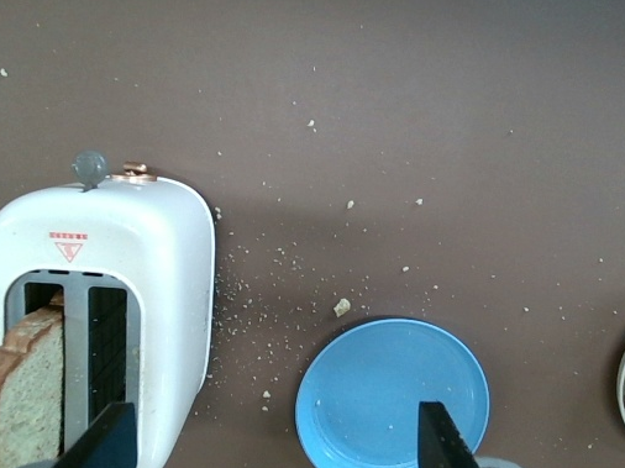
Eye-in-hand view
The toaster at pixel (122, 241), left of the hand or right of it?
Left
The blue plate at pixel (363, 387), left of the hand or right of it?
Right
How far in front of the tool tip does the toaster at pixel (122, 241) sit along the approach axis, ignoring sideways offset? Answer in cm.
About 14.7 cm
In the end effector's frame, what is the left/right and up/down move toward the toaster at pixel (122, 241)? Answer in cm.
Left: 11.0 cm; up: 4.3 cm
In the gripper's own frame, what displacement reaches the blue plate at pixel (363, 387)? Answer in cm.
Right: 6.6 cm; down: 12.9 cm; forward: 32.4 cm
